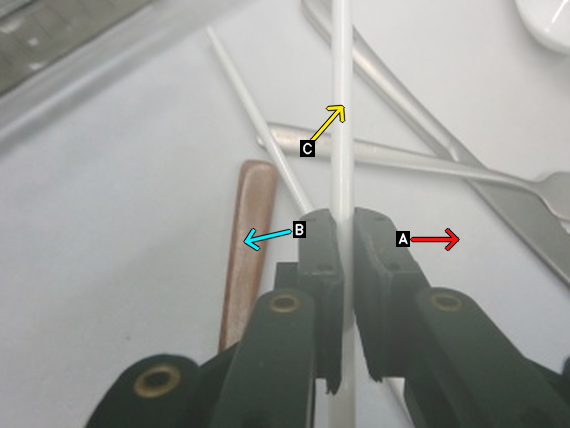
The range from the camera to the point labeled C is 3.8 inches.
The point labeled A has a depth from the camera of 6.6 inches.
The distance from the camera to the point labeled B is 6.1 inches.
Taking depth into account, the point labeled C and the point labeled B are 3.0 inches apart.
